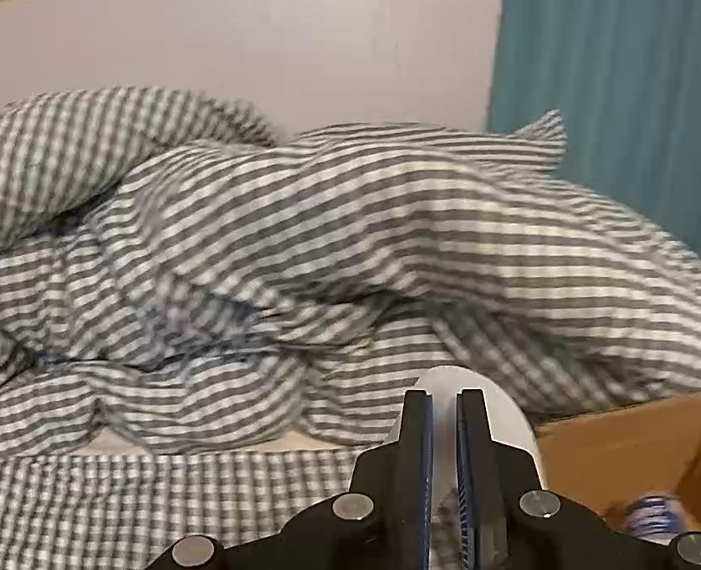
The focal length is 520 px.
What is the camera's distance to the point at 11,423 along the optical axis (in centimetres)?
49.1

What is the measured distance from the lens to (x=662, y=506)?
0.378 meters

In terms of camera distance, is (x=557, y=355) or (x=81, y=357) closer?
(x=557, y=355)

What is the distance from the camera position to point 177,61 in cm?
116.3

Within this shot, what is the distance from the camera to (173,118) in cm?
56.3

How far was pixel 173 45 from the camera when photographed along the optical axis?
1143 millimetres

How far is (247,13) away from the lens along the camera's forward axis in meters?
1.138

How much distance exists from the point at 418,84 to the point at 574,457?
1.120 meters

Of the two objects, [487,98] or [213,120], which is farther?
[487,98]

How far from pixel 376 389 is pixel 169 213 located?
282 millimetres

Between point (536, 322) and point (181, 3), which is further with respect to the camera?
point (181, 3)

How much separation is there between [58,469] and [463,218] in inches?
20.54

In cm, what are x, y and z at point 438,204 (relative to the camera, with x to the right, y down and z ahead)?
(7.5, -6.9, 43.6)

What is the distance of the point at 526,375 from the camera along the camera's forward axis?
0.478 m

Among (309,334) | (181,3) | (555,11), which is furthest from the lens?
(555,11)

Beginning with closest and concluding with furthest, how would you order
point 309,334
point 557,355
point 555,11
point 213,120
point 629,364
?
1. point 629,364
2. point 557,355
3. point 309,334
4. point 213,120
5. point 555,11

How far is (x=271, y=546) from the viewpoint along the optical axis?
0.253ft

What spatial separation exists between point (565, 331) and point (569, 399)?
0.087m

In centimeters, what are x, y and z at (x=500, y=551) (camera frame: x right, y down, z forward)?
(2.1, 4.1, 6.9)

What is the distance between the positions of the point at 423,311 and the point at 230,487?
0.281 metres

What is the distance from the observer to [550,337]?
1.499ft

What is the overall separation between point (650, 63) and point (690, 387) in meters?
1.477

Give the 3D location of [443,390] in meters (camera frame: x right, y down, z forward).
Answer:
(0.025, 0.029, 0.136)
